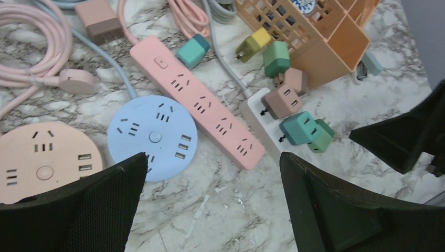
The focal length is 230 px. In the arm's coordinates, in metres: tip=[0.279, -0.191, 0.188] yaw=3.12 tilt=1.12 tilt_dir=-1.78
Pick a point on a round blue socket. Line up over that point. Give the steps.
Round blue socket: pixel (152, 137)
Spot straight below the gripper: (174, 167)
Error right in the image ≈ -0.028 m
Error up in the image ≈ 0.035 m
Image right, in the arm's axes = (cos(yaw), sin(yaw)) = (cos(3.12), sin(3.12)) = (-1.000, 0.022)
Image up, in the arm's axes = (-sin(yaw), cos(yaw)) = (-0.022, -1.000)
Move = error right · image right + error up · image up = -0.028 · (-1.000, 0.022) + 0.035 · (-0.022, -1.000) = (0.027, -0.036) m
New position = tip + move = (0.279, -0.191) + (0.027, -0.036) = (0.306, -0.227) m
Distance to move = √(0.027² + (-0.036)²) = 0.045 m
Lined up before the move (within 0.02 m)? 0.045 ≥ 0.02, so no
